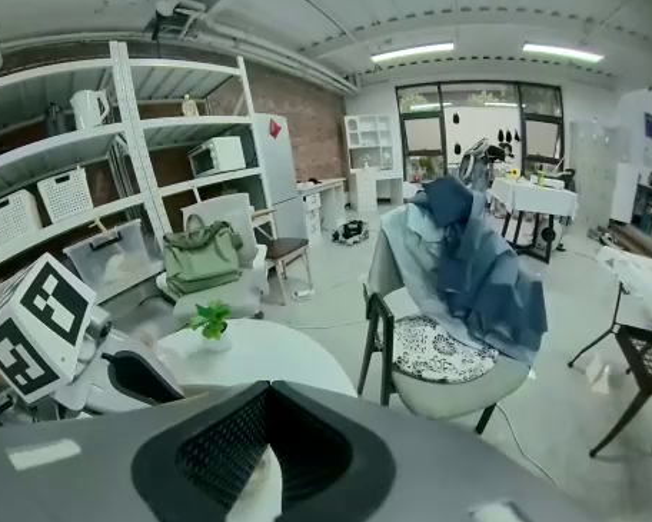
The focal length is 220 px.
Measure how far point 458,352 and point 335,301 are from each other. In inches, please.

43.2 in.

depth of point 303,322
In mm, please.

1396 mm.

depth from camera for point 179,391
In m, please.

0.169 m.

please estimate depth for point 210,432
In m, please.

0.050 m.

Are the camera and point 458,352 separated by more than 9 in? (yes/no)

Yes.

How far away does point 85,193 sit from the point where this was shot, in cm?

63.2 cm.

